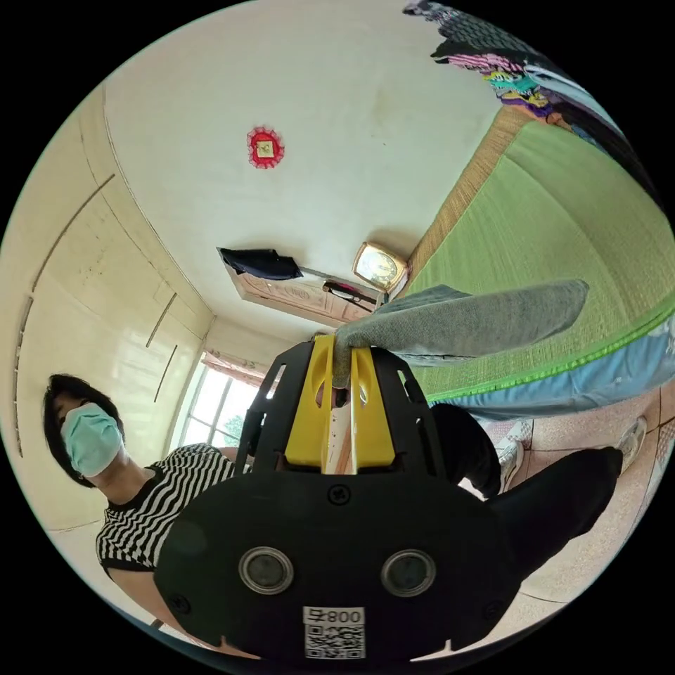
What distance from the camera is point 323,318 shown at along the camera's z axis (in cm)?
207.9

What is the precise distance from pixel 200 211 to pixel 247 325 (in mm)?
1890

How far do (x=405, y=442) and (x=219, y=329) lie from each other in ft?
10.86

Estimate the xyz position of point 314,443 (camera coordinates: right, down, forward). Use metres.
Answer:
(-0.010, 0.035, 0.063)

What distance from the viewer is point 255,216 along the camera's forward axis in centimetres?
103.1

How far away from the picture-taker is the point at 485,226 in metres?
0.41

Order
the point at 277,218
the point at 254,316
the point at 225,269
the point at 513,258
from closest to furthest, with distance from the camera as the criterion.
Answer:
the point at 513,258
the point at 277,218
the point at 225,269
the point at 254,316

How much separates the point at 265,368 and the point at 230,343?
0.68 m

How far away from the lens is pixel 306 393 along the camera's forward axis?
0.08 m

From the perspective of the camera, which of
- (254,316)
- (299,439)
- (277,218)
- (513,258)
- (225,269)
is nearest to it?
(299,439)

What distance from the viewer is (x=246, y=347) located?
270.0 cm

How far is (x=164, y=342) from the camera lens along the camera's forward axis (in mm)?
1864

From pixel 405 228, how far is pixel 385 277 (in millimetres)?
333

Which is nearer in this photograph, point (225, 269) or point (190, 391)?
point (225, 269)

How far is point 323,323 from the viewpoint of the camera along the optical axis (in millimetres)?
2074

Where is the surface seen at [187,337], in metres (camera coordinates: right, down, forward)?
(-2.177, -0.058, 2.279)

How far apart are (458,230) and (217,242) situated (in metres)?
1.66

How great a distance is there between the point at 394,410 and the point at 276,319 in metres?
2.38

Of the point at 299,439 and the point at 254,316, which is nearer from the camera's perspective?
the point at 299,439

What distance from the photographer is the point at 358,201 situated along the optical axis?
0.82m

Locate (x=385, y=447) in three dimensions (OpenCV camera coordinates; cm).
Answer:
(1.5, 3.7, 6.2)

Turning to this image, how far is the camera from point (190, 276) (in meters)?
1.90

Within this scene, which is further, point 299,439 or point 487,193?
point 487,193
